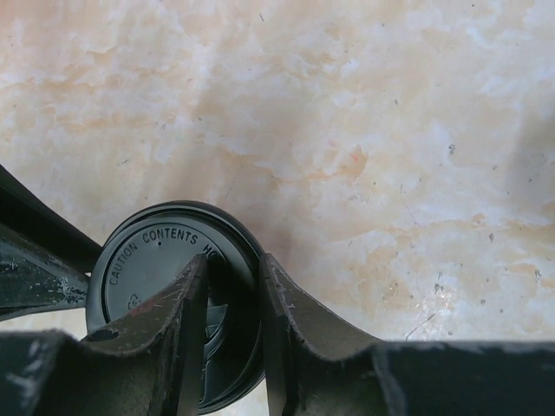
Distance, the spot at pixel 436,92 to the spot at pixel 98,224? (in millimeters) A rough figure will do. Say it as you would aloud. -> two hundred forty-nine millimetres
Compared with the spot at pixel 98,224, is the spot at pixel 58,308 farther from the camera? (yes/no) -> no
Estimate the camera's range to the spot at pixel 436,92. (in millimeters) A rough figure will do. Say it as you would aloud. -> two hundred forty-two millimetres
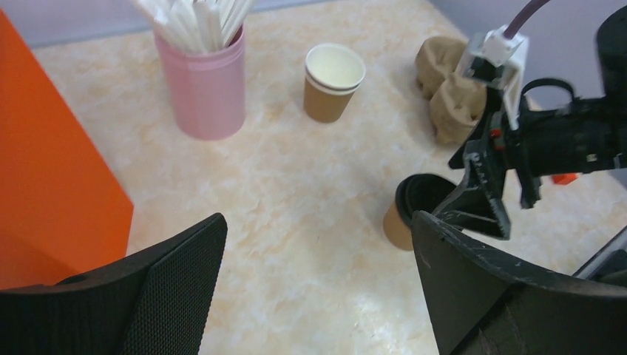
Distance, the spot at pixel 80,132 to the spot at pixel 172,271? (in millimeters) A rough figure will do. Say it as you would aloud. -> two hundred forty-four millimetres
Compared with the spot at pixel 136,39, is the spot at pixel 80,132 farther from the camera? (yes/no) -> no
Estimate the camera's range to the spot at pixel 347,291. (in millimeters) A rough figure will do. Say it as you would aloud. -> four hundred six millimetres
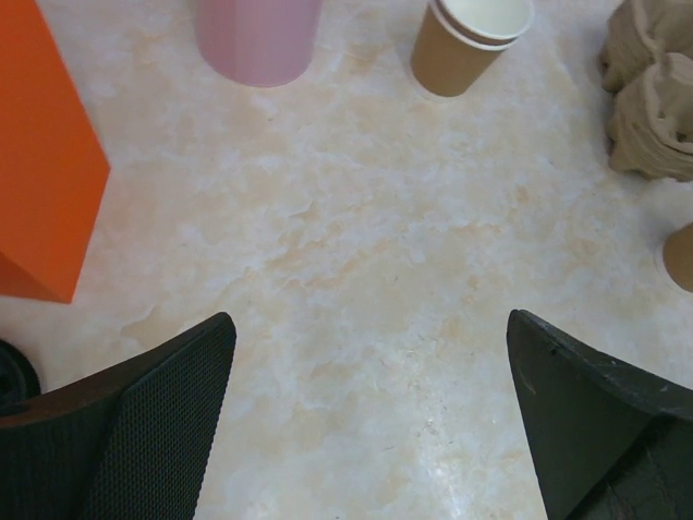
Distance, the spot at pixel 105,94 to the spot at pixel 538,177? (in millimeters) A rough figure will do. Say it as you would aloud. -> four hundred three millimetres
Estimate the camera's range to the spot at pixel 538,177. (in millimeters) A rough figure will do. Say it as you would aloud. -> four hundred sixty-eight millimetres
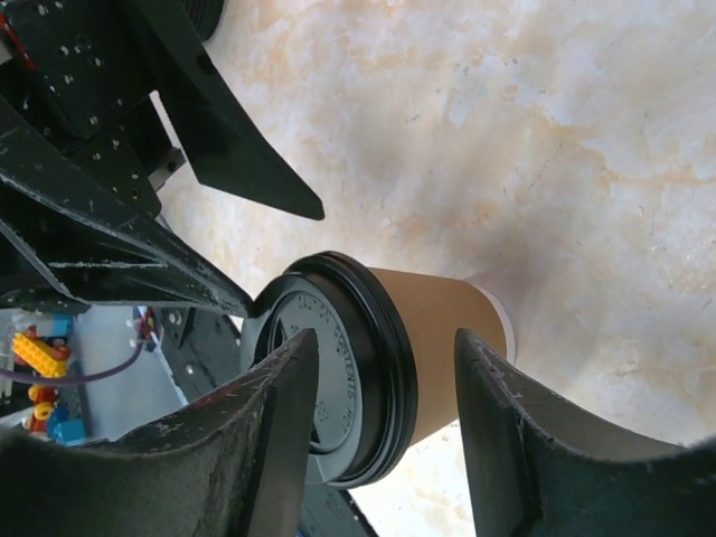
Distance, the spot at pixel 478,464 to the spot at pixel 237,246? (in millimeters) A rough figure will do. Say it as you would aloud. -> three hundred fifty-two millimetres
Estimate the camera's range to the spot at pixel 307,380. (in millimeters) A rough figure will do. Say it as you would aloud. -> one hundred twenty-four millimetres
